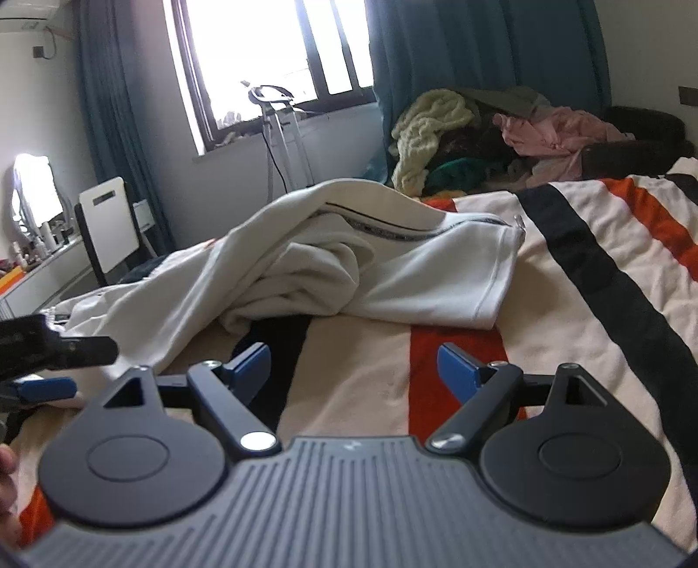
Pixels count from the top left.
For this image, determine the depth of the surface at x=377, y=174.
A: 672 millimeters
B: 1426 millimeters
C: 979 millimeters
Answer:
B
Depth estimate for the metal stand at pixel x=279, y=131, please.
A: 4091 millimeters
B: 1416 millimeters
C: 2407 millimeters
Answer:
B
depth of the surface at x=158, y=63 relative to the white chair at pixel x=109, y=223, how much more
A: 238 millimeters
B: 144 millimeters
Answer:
A
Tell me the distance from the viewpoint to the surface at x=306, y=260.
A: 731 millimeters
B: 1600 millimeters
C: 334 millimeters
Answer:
C
